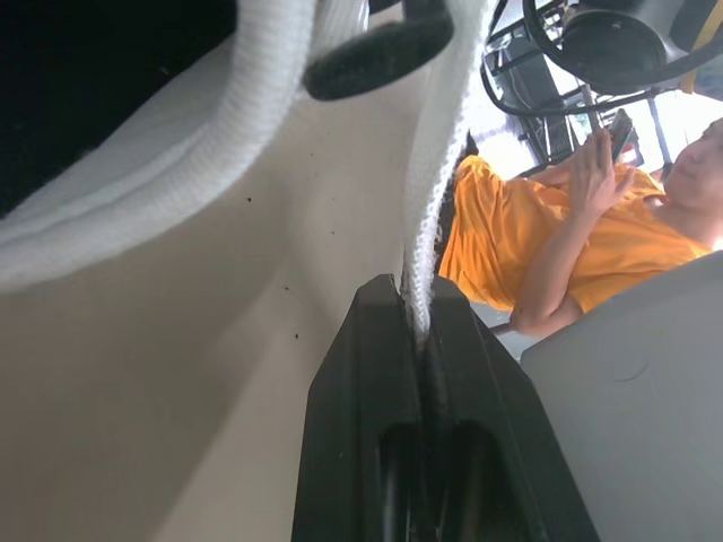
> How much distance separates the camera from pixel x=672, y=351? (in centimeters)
20.4 centimeters
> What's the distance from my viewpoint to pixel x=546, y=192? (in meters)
0.978 meters
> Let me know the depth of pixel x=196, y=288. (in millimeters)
107 millimeters
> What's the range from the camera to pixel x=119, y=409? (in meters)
0.086 meters
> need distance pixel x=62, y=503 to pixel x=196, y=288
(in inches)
1.9 inches
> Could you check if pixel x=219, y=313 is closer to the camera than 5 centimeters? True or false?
false
